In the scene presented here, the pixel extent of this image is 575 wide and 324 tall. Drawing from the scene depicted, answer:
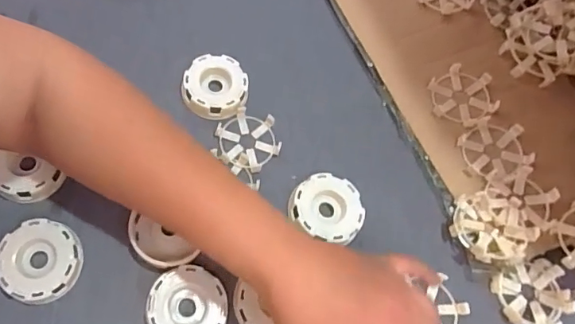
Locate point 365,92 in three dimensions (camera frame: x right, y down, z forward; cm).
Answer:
(8.2, -7.6, 53.8)

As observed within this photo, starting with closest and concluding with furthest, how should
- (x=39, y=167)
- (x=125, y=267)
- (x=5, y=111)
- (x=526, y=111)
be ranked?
1. (x=5, y=111)
2. (x=39, y=167)
3. (x=125, y=267)
4. (x=526, y=111)

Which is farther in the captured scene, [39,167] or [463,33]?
[463,33]

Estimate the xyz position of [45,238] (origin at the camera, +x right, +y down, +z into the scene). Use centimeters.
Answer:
(-20.1, 6.4, 39.1)

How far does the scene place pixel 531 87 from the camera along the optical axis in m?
0.536

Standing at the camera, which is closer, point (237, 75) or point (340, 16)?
point (237, 75)

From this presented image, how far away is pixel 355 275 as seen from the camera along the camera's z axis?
341 millimetres

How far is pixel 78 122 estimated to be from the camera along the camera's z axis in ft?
1.049

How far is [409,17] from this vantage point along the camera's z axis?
1.812 feet

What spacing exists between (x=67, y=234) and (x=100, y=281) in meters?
0.086

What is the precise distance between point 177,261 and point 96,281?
0.360 feet

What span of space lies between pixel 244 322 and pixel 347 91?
0.267m

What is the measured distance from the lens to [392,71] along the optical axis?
0.530 m

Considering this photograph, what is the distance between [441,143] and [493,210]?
7.7cm

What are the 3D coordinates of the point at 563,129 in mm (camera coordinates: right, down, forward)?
(271, -34, 525)

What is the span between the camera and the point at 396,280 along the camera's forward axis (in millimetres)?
363

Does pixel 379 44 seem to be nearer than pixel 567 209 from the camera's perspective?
No

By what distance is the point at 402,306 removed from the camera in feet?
1.138

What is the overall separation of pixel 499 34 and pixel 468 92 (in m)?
0.088

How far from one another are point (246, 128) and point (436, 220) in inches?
7.83

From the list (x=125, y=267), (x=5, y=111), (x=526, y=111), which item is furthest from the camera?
(x=526, y=111)

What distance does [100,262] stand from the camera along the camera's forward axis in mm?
468

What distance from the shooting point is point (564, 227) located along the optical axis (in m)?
0.467
